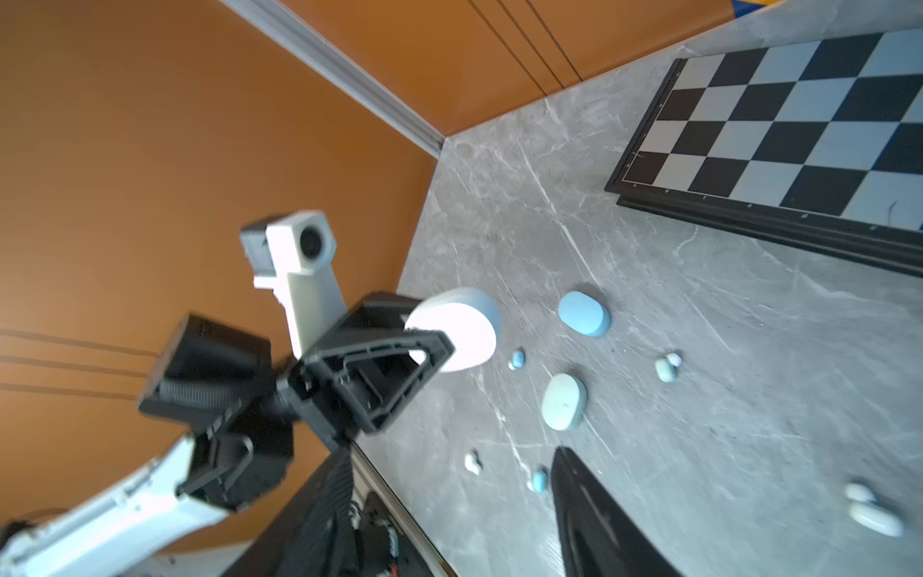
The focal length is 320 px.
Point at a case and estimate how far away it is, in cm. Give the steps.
Position in the image: (457, 332)
Edge pixels: (434, 295), (486, 360)
Size in the image = √((486 − 434)² + (360 − 295)²) = 83 px
True size ≈ 4.5 cm
Depth = focal length × true size ÷ size in the image = 320 × 4.5 ÷ 83 = 17.3 cm
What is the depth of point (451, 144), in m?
0.793
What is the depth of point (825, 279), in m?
0.262
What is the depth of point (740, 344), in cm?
28.8
